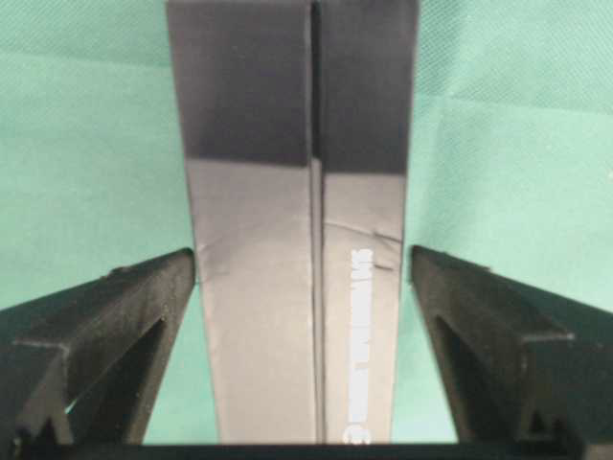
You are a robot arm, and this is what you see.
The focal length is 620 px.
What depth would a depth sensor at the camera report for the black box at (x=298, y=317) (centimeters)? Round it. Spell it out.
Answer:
seventeen centimetres
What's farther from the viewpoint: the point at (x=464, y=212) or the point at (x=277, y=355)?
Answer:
the point at (x=464, y=212)
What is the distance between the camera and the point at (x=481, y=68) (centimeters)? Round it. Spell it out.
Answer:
twenty-two centimetres
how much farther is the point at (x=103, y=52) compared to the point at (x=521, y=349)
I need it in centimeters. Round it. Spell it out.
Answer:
fourteen centimetres
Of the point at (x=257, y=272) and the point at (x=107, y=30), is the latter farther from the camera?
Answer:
yes
